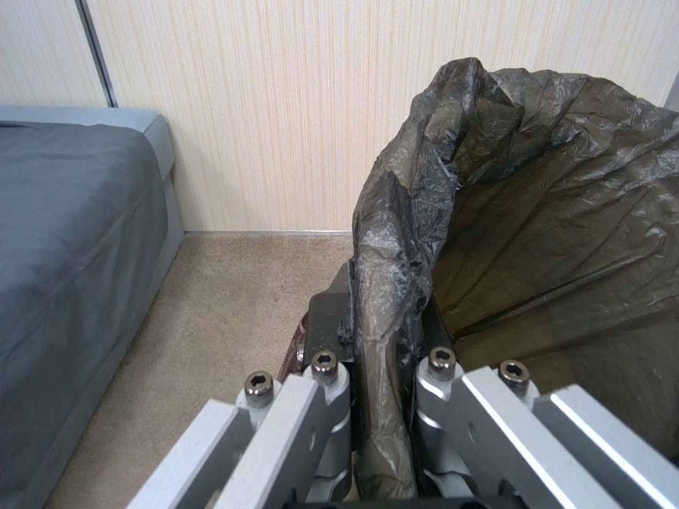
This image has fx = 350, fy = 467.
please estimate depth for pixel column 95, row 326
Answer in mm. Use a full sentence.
The distance from the camera to pixel column 95, row 326 is 596 millimetres.
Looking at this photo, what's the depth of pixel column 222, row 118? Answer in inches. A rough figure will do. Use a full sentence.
Pixel column 222, row 118 sits 33 inches from the camera.
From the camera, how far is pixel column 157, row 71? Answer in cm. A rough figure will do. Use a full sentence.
Pixel column 157, row 71 sits 78 centimetres from the camera.
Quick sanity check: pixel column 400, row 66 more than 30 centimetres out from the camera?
Yes
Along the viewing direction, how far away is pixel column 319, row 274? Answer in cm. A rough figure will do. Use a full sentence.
The camera is separated from pixel column 319, row 274 by 91 centimetres.
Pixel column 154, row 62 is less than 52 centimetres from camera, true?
No
